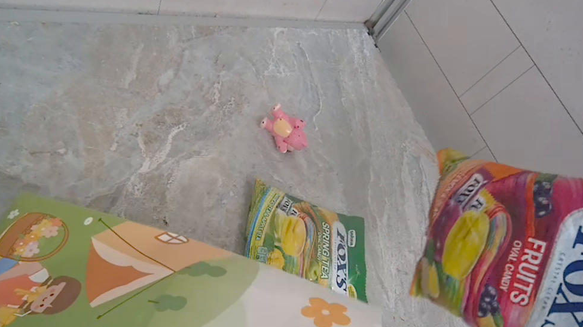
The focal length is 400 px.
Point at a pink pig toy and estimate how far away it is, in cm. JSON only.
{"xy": [285, 129], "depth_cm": 54.1}
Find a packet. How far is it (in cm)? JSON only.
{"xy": [540, 246], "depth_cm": 27.9}
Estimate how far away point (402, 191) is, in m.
0.62
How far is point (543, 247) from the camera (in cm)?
27.7
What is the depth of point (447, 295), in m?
0.33
